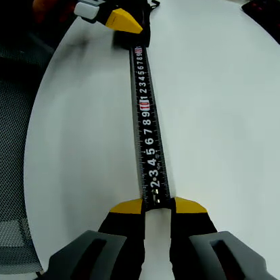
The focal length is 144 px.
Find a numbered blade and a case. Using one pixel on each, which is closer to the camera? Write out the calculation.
Numbered blade: at (147, 124), depth ≈ 13.3 cm
Case: at (138, 40), depth ≈ 19.3 cm
Depths: 13.3 < 19.3
Closer to the camera: numbered blade
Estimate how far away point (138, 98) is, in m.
0.147
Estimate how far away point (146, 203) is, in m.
0.102
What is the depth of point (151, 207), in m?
0.101
